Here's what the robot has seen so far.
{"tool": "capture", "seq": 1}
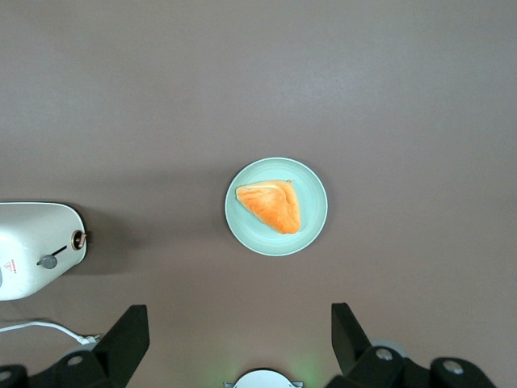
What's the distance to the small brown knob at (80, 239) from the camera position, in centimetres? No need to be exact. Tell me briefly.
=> That's 60cm.
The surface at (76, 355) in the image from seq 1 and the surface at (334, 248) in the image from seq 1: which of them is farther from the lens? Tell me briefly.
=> That's the surface at (334, 248) in the image from seq 1.
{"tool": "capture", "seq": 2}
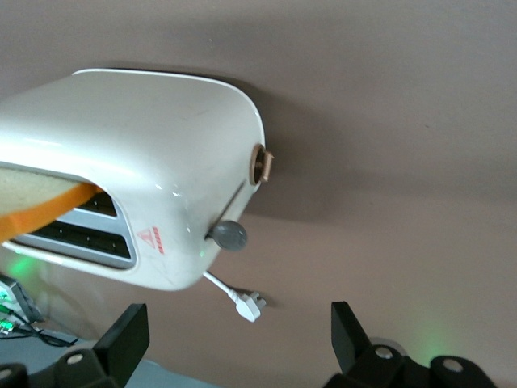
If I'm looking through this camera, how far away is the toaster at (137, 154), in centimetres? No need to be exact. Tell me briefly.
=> 19cm or so.
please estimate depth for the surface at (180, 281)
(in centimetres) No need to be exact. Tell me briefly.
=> It's about 23cm away.
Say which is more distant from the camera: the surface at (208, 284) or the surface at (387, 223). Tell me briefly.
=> The surface at (208, 284) is further away.
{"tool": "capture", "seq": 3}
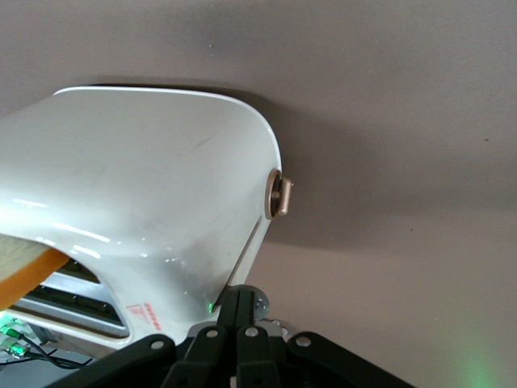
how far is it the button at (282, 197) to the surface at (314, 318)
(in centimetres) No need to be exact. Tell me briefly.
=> Somewhere around 22cm.
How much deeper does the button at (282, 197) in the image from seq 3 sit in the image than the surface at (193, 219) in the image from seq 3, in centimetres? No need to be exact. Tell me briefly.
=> 9cm behind.
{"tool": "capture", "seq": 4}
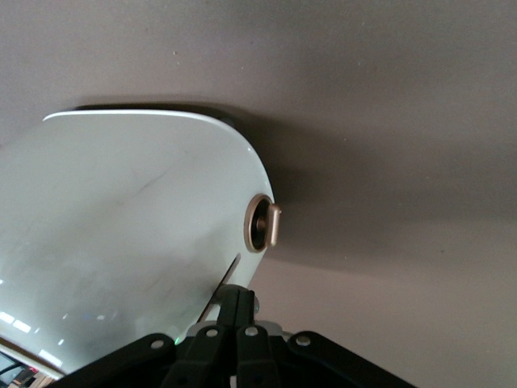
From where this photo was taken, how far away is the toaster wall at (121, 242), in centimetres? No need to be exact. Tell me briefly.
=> Approximately 13cm.
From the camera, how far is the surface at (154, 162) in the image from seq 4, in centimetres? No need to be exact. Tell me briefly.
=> 16cm.
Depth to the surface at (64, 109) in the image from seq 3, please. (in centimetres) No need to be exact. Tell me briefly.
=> The surface at (64, 109) in the image from seq 3 sits about 22cm away.
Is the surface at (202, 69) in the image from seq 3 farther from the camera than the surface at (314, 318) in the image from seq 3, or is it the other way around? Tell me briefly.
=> That would be the surface at (314, 318) in the image from seq 3.
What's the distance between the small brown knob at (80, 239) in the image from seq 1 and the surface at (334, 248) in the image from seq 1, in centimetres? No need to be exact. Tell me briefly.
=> Roughly 51cm.
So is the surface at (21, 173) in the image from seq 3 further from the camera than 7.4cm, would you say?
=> Yes.
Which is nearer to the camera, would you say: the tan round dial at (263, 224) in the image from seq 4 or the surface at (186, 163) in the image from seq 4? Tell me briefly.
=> The nearer one is the surface at (186, 163) in the image from seq 4.
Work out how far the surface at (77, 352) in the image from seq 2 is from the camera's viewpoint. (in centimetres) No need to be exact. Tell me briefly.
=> That's 10cm.
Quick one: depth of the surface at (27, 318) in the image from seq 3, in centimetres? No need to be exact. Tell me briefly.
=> About 22cm.
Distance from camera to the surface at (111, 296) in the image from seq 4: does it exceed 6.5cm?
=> Yes.
